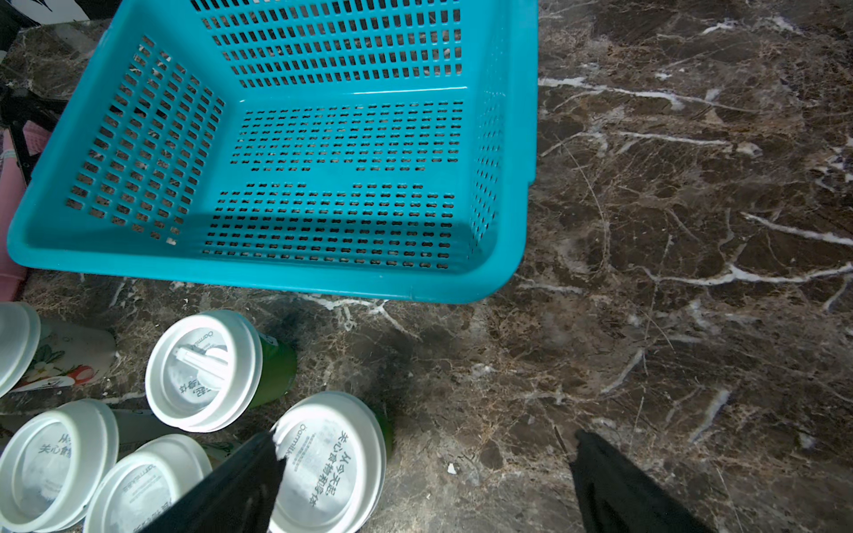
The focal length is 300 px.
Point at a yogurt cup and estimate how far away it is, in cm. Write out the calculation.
Pixel: (220, 369)
Edge pixels: (188, 317), (241, 413)
Apparent size = √((241 − 188)² + (413 − 317)²) = 110 px
Physical size ≈ 6.9 cm
Depth = focal length × physical size ÷ apparent size = 300 × 6.9 ÷ 110 = 18.8 cm
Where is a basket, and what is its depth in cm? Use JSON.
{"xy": [288, 145], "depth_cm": 32.5}
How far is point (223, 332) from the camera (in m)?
0.19
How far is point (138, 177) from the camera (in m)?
0.28
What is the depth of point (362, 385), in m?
0.24
